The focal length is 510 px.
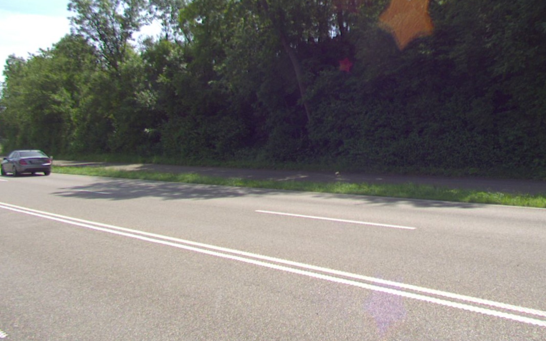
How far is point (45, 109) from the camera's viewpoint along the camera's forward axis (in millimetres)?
64682

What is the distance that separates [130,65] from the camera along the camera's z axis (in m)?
44.6

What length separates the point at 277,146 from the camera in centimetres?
2992

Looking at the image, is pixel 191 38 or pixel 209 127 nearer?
pixel 209 127

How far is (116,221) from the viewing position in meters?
11.1

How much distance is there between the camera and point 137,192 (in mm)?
18166

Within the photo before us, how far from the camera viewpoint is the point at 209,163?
1338 inches

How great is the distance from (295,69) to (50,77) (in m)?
45.8

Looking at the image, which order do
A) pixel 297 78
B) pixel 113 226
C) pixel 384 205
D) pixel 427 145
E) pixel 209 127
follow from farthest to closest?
pixel 209 127
pixel 297 78
pixel 427 145
pixel 384 205
pixel 113 226

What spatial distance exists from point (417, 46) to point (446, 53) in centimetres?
128

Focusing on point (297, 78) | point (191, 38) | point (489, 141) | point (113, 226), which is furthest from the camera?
point (191, 38)

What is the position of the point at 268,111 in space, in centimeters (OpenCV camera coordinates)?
(-24, -345, 3085)

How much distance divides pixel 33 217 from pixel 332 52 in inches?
818

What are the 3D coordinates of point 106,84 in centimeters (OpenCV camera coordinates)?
(-1469, -758, 4786)

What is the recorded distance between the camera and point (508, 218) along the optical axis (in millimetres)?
9233

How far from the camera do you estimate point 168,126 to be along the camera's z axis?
4226 centimetres

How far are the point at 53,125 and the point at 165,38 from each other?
23.7 m

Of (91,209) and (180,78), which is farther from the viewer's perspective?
(180,78)

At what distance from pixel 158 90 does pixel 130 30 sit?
6.53 metres

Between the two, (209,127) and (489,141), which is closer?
(489,141)

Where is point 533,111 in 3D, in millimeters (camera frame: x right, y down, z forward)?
(9929, -2180, 18519)

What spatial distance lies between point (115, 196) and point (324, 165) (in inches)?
481

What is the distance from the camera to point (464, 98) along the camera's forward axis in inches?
845
